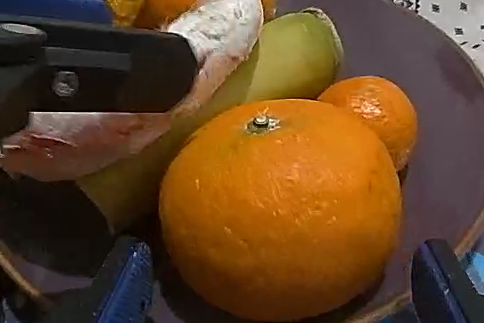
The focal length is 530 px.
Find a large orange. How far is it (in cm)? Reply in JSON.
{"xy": [282, 202], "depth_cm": 11.6}
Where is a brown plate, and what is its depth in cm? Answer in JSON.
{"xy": [44, 232], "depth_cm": 15.5}
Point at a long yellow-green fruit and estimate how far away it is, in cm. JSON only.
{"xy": [295, 59], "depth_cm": 18.3}
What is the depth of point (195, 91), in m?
0.134
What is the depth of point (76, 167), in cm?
13.2
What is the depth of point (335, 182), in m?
0.119
